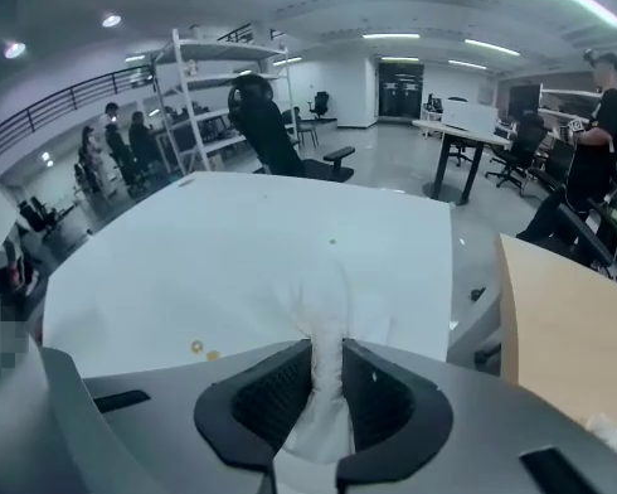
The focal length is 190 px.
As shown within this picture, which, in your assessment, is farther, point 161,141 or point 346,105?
point 346,105

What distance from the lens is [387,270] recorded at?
0.192 metres

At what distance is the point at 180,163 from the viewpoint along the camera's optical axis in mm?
2160

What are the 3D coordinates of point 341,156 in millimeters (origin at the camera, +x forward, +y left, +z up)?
(1058, -191, 536)

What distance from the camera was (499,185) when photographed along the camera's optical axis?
1851 mm

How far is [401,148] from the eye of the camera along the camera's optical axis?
335.7cm

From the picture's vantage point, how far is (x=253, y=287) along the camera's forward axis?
201mm

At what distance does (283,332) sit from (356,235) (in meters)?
0.151

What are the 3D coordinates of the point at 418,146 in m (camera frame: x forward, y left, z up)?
(3.418, -2.314, 2.169)

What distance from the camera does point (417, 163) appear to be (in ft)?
8.640

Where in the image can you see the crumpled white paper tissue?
[320, 301]

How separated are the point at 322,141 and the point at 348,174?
3.639 m

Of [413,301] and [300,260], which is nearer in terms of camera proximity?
[413,301]

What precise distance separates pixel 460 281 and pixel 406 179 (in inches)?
65.17

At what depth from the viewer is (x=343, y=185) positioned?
1.203 feet

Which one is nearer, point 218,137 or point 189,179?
point 189,179

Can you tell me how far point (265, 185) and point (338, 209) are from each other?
7.88 inches

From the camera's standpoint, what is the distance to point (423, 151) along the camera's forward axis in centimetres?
309.9
